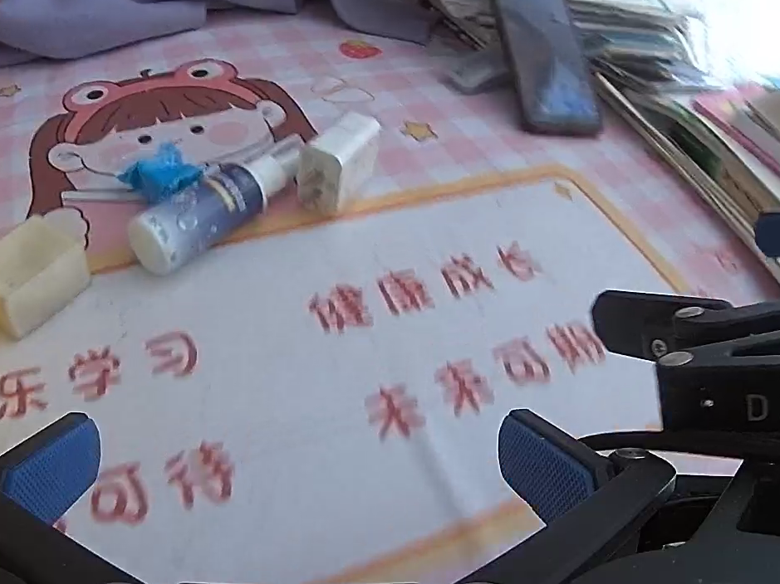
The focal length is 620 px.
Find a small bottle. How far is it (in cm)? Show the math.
Location: (186, 224)
Edge pixels: (201, 177), (234, 229)
Apparent span = sqrt((234 - 201)^2 + (229 - 177)^2) = 62 px
True span: about 3.3 cm
Distance = focal length * true span / apparent span = 620 * 3.3 / 62 = 33.0 cm
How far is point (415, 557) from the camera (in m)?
0.221
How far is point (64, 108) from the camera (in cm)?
43.7
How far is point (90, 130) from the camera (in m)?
0.416
